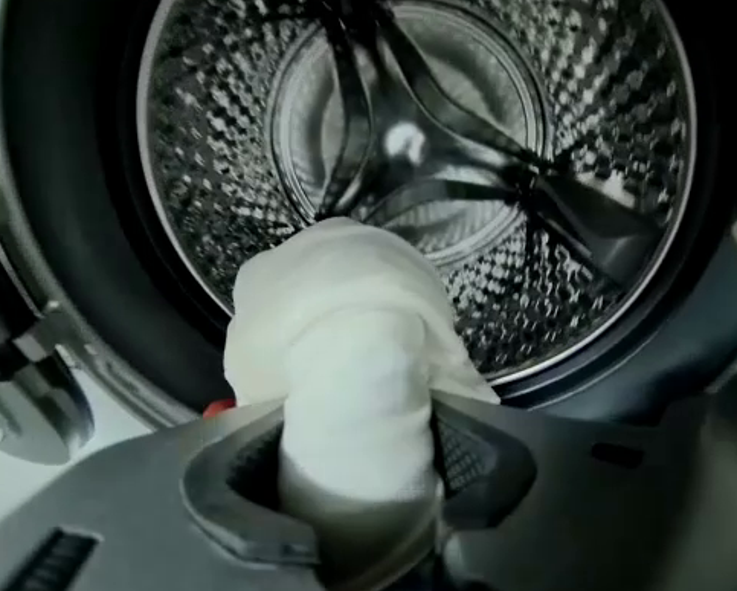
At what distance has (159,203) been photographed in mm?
114

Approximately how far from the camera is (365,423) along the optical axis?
0.267ft

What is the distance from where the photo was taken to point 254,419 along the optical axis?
79mm

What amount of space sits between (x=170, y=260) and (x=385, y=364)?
0.161m

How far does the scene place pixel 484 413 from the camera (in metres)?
0.078

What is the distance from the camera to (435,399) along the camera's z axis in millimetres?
97

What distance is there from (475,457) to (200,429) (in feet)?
0.314

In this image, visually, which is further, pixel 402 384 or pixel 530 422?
pixel 402 384

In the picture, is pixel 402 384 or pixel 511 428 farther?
pixel 402 384

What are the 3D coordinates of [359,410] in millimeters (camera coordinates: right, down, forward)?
(-3, 44, 83)

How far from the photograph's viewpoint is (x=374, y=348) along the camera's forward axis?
9.1cm

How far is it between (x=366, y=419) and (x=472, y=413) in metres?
0.039

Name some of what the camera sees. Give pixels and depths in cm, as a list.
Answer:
- cloth (359, 353): 9.1 cm

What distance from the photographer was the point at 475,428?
0.071 metres

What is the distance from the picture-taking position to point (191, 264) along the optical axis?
150 millimetres

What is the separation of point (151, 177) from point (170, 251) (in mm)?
53

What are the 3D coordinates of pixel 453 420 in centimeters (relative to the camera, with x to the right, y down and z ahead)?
(3.2, 4.8, 8.1)
